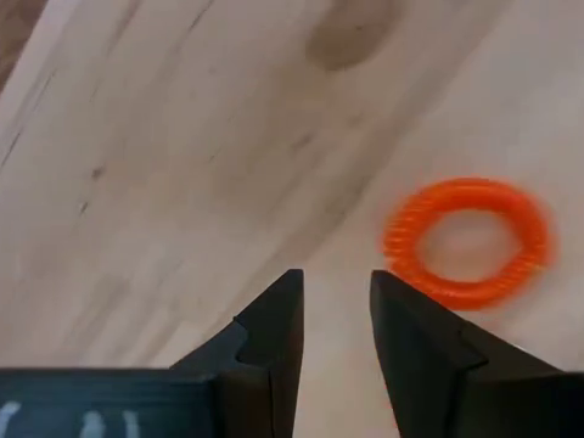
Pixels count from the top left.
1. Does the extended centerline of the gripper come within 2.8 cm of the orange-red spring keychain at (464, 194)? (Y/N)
N
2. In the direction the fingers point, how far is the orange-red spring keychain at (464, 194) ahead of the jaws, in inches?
Roughly 0.9 in ahead of the tips.
